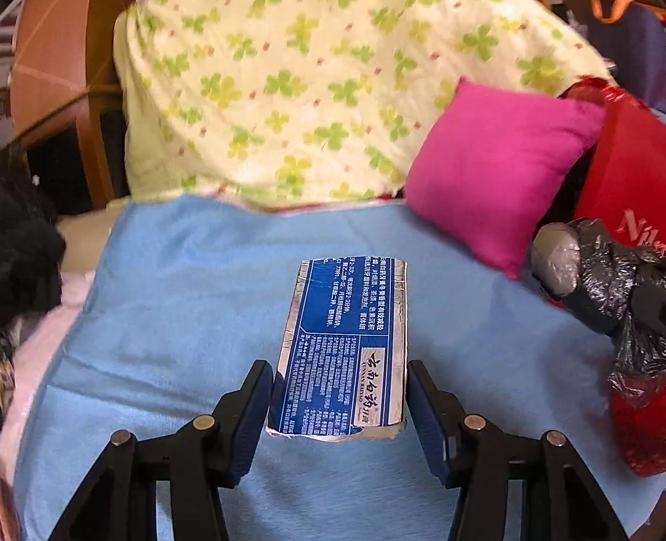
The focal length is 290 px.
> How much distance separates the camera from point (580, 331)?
about 30.6 cm
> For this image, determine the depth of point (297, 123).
about 79.6 cm
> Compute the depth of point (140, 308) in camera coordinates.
about 37.6 cm
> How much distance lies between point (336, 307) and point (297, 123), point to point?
about 81.3 cm
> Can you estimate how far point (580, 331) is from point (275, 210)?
about 66.4 cm
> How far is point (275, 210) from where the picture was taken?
about 68.2 cm
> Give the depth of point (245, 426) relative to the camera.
about 7.6 cm
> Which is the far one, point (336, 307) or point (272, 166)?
point (272, 166)
